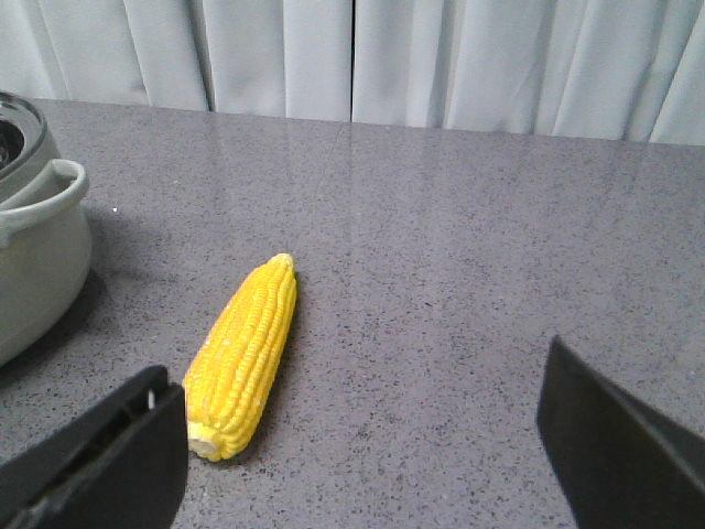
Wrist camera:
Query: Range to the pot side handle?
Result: Around 31.9 cm
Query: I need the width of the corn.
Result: Around 4.8 cm
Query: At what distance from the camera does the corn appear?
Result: Around 32.0 cm
